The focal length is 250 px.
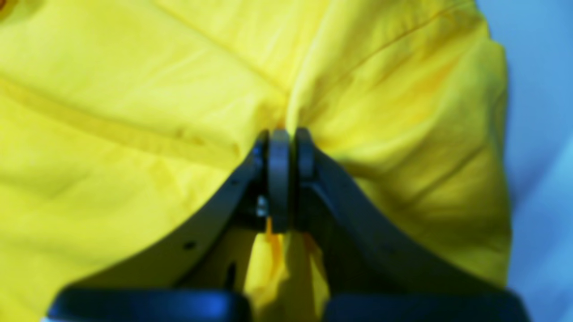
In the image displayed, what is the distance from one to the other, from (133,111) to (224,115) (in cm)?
5.1

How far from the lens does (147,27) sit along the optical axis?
0.445 ft

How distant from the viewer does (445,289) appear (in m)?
0.047

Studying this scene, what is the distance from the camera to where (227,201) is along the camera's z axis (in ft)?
0.247

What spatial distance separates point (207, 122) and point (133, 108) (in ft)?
0.142

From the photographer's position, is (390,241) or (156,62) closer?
(390,241)

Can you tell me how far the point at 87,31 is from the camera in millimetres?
136

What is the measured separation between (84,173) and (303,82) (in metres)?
0.131

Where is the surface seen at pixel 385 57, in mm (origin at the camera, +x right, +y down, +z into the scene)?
(51, -54, 128)

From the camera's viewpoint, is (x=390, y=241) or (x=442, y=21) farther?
(x=442, y=21)

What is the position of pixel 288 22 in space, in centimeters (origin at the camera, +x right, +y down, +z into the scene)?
(0.0, -7.5, 13.1)

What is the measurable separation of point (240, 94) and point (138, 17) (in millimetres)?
73

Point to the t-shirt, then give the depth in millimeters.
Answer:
(134, 112), 133 millimeters

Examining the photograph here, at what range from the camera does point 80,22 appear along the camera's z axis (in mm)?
136

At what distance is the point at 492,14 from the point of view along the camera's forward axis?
0.134 meters

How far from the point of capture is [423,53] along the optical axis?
0.129 metres

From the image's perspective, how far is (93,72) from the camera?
0.448 feet
